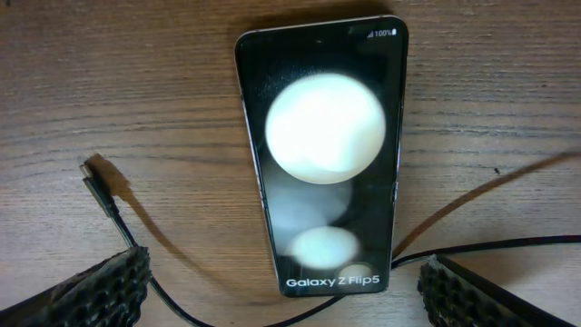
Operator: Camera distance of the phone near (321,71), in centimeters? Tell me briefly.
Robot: The phone near (321,71) has a depth from the camera of 12.3 cm.
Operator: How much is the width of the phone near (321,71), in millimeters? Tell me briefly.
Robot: A grasp on the phone near (321,71) requires a jaw opening of about 71 mm.
